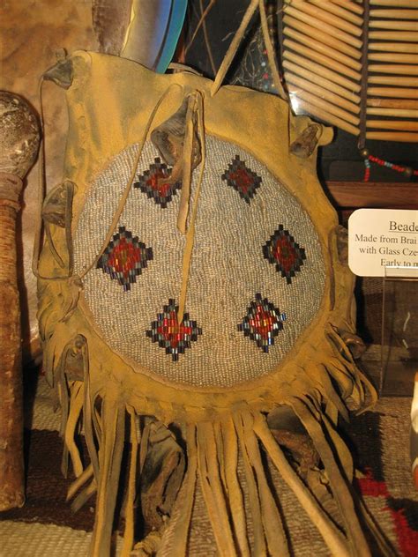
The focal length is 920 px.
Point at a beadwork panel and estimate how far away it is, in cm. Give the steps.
Position in the image: (224, 267)
Edges: (83, 207), (309, 323)
Apparent size = √((309 − 83)² + (323 − 207)²) = 254 px
Physical size ≈ 19.0 cm
Distance from the camera = focal length × physical size / apparent size = 920 × 19.0 / 254 = 68.8 cm
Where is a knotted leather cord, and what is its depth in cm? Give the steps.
Position in the image: (186, 195)
Edges: (181, 322), (198, 92)
Apparent size = √((198 − 181)² + (322 − 92)²) = 231 px
Physical size ≈ 16.8 cm
Distance from the camera = focal length × physical size / apparent size = 920 × 16.8 / 231 = 66.9 cm
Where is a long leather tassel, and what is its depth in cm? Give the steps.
Position in the image: (264, 494)
Edges: (245, 412), (280, 556)
Apparent size = √((280 − 245)² + (556 − 412)²) = 148 px
Physical size ≈ 10.2 cm
Distance from the camera = focal length × physical size / apparent size = 920 × 10.2 / 148 = 63.4 cm
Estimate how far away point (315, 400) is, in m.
0.709
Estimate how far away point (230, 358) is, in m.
0.689
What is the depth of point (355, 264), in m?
0.724
